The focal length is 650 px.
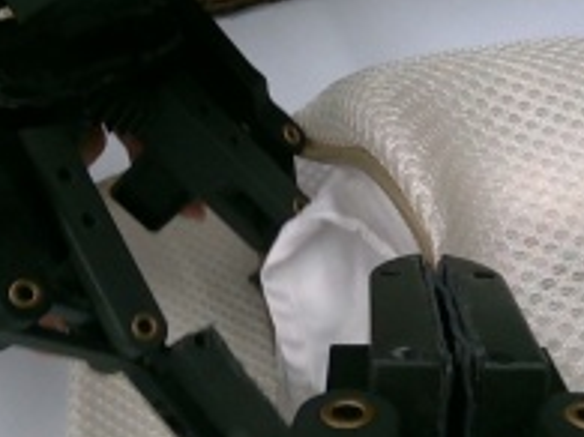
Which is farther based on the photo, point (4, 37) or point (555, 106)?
point (555, 106)

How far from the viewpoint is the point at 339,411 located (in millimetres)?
71

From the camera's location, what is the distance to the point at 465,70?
0.196 meters

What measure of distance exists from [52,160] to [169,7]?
58 millimetres

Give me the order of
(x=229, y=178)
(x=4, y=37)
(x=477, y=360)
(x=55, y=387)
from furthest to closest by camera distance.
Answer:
(x=55, y=387), (x=229, y=178), (x=4, y=37), (x=477, y=360)

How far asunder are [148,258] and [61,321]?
9.9 cm

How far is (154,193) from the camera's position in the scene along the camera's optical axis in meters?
0.199

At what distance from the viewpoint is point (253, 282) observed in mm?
226

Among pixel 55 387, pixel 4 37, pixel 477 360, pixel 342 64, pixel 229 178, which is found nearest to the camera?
pixel 477 360

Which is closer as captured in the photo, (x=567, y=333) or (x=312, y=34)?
(x=567, y=333)

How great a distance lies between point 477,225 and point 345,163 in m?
0.044

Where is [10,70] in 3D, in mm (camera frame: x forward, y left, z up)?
(143, 57, 30)

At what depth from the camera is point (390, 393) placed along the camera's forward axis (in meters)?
0.075

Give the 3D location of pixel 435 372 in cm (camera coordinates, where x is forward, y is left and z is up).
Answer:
(7.4, -1.7, -1.8)

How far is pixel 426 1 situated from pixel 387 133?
0.591 ft

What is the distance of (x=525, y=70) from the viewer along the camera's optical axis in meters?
0.196

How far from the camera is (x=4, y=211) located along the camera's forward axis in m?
0.137

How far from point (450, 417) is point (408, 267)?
34 millimetres

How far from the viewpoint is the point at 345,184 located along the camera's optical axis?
0.167 metres

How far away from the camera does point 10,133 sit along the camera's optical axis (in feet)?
0.488

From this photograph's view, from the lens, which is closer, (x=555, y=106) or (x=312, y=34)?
(x=555, y=106)

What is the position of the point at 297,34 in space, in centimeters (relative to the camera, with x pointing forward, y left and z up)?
(32.5, -0.4, 8.9)
